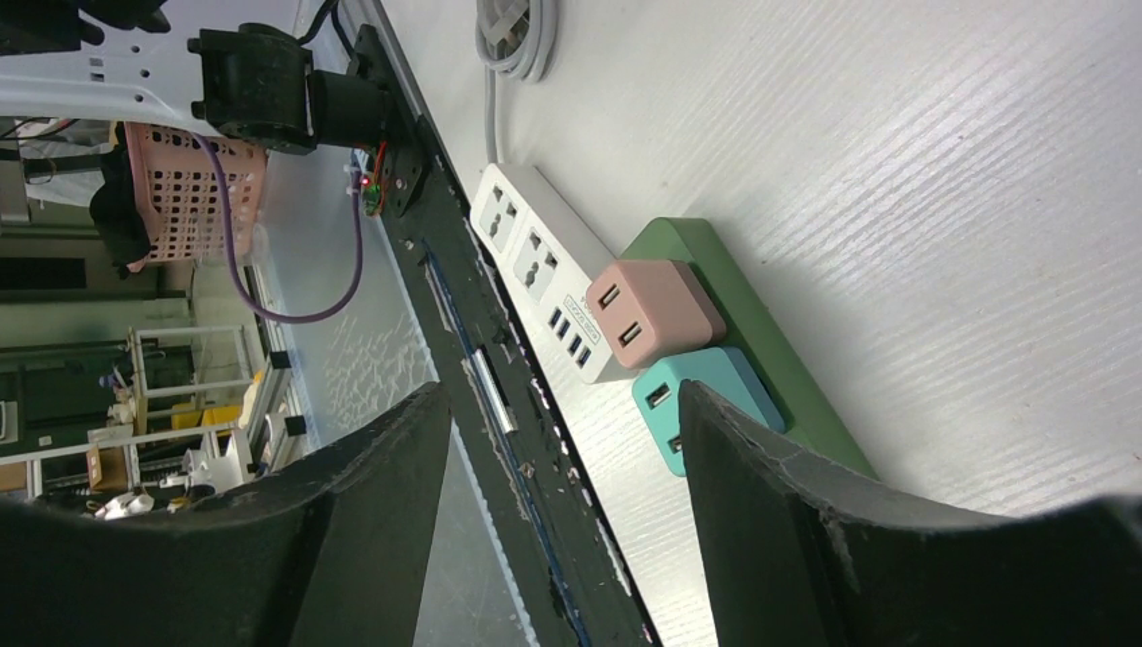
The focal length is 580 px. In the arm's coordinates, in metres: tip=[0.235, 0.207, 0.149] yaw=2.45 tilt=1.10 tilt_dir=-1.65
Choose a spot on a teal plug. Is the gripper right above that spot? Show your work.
Teal plug: at (719, 372)
Where the gripper would land: (819, 349)
Offset right in the image ≈ -0.013 m
Offset up in the image ≈ -0.005 m
Image right, in the arm's axes = (cos(yaw), sin(yaw)) = (cos(2.45), sin(2.45)) = (-0.770, 0.638)
Image up, in the arm's axes = (-sin(yaw), cos(yaw)) = (-0.638, -0.770)
Move = offset right × image right + offset up × image up = -0.013 × (-0.770, 0.638) + (-0.005) × (-0.638, -0.770) = (0.013, -0.004) m
New position = tip + move = (0.235, 0.207) + (0.013, -0.004) = (0.248, 0.203) m
Length of the move = √(0.013² + (-0.004)²) = 0.014 m
Lined up (within 0.02 m)? 0.014 < 0.02, so yes
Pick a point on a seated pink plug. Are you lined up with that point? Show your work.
Seated pink plug: at (653, 313)
Where the gripper would land: (819, 349)
Offset right in the image ≈ -0.030 m
Offset up in the image ≈ 0.016 m
Image right, in the arm's axes = (cos(yaw), sin(yaw)) = (cos(2.45), sin(2.45)) = (-0.770, 0.638)
Image up, in the arm's axes = (-sin(yaw), cos(yaw)) = (-0.638, -0.770)
Move = offset right × image right + offset up × image up = -0.030 × (-0.770, 0.638) + 0.016 × (-0.638, -0.770) = (0.013, -0.031) m
New position = tip + move = (0.235, 0.207) + (0.013, -0.031) = (0.248, 0.176) m
Length of the move = √(0.013² + (-0.031)²) = 0.034 m
Lined up (within 0.02 m)? 0.034 ≥ 0.02, so no
